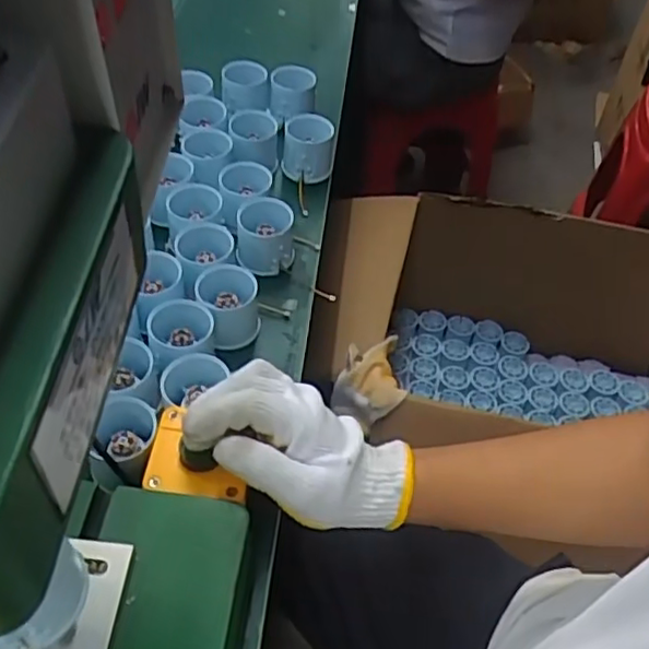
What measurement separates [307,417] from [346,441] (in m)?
0.032

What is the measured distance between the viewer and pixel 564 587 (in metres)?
0.580

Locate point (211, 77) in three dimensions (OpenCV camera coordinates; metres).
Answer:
(-0.130, -0.285, 0.790)

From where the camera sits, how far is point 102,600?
38.3cm

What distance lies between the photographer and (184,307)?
0.556 metres

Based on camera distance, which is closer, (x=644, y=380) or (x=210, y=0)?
(x=210, y=0)

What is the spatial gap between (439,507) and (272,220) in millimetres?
318

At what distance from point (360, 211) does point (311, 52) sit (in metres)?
0.309

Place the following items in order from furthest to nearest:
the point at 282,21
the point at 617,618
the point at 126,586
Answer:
the point at 282,21 → the point at 126,586 → the point at 617,618

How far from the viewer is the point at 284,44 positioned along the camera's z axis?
102.0 centimetres

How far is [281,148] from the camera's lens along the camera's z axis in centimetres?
74.4

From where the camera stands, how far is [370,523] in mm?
478

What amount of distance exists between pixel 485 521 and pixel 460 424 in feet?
1.535

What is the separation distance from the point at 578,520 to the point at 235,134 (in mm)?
492

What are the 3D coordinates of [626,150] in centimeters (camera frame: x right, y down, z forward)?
(68.4, -39.5, 155.5)

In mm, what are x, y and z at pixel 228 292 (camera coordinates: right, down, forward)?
(-82, -28, 589)

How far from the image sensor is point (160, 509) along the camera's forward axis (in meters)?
0.429

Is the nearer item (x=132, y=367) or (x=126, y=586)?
(x=126, y=586)

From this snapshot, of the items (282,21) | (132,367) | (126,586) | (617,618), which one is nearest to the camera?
(617,618)

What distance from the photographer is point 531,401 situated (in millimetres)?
1325

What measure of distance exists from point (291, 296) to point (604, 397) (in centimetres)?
92.4

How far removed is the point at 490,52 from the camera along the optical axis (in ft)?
4.754

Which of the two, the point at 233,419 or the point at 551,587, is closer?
the point at 233,419
